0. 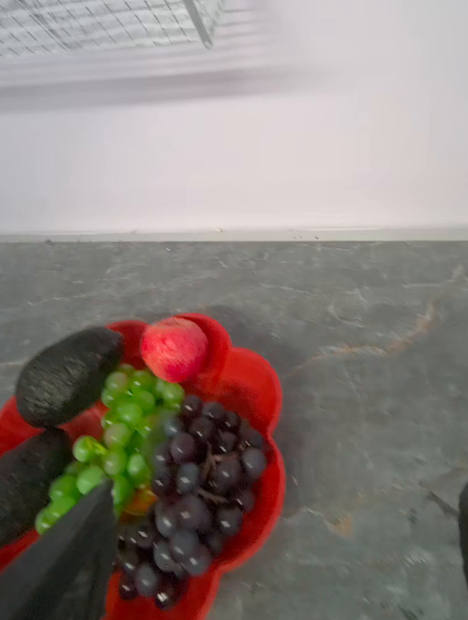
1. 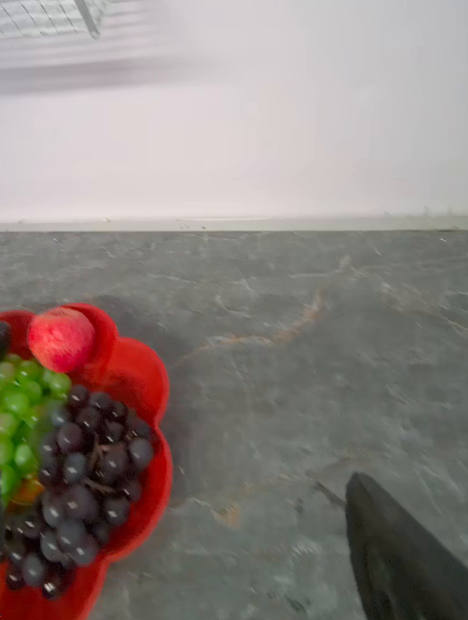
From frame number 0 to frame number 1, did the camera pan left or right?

right

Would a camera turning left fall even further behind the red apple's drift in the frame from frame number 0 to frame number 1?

no

